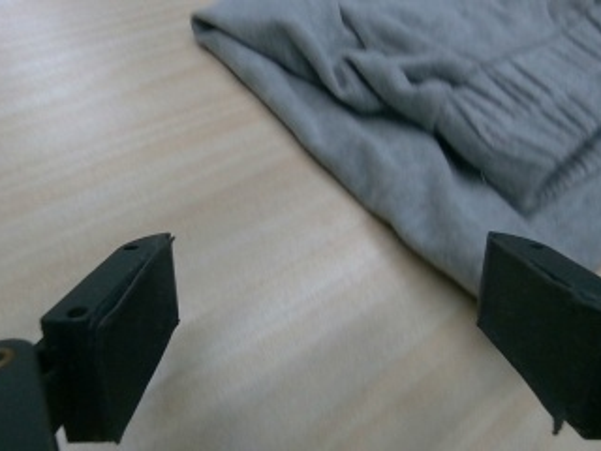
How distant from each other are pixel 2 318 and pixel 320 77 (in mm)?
142

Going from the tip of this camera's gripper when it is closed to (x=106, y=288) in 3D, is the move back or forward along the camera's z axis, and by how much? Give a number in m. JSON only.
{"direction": "back", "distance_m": 0.044}

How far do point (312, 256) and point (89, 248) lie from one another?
7.1 cm

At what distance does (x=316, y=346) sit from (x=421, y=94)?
0.107 metres

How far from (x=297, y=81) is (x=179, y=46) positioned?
0.058 meters

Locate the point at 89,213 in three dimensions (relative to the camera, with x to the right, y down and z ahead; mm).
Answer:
(-70, -4, 134)

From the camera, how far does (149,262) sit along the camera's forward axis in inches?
3.16

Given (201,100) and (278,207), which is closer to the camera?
(278,207)

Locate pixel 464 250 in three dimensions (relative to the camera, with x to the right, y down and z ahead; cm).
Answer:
(5.2, 0.8, 13.0)

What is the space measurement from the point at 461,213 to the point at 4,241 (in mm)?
145

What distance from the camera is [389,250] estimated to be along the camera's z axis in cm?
14.0

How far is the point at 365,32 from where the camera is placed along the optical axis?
0.183 meters

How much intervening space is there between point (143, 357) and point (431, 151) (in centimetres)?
12.7

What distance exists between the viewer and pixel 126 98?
0.164m

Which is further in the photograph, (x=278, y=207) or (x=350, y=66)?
(x=350, y=66)

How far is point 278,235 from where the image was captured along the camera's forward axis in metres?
0.139

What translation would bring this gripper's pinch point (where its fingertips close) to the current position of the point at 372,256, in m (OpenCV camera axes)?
(0.016, 0.003, 0.025)

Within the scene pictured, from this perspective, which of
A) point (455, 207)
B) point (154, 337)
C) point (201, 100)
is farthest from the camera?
point (201, 100)

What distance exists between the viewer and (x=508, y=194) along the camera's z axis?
0.156 meters

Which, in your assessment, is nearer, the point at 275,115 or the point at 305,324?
the point at 305,324

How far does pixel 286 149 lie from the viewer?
16.0cm

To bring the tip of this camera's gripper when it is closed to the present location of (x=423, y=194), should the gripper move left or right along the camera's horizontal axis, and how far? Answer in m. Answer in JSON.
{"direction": "right", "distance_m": 0.036}

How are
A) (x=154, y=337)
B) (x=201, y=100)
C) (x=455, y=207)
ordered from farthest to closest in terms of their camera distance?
(x=201, y=100) > (x=455, y=207) > (x=154, y=337)

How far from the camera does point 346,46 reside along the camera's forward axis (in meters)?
0.184

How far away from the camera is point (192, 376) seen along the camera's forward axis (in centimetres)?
11.1

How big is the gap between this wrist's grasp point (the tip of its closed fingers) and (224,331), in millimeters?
39

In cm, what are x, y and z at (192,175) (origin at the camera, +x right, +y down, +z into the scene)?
(-3.9, -1.8, 14.8)
